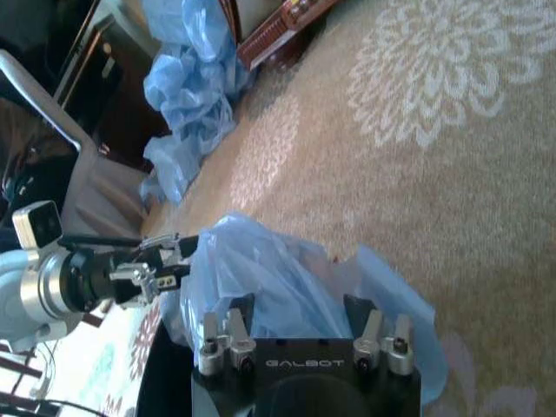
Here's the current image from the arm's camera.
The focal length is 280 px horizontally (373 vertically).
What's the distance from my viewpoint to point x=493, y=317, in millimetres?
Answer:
Close to 335 millimetres.
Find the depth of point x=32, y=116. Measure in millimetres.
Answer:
I'd estimate 1454 millimetres.
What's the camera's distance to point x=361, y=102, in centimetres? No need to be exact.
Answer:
Somewhere near 67 centimetres.
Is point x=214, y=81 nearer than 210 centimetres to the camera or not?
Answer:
Yes.
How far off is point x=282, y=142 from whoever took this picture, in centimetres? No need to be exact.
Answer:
Point x=282, y=142 sits about 87 centimetres away.
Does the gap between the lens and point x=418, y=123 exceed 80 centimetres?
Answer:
No.
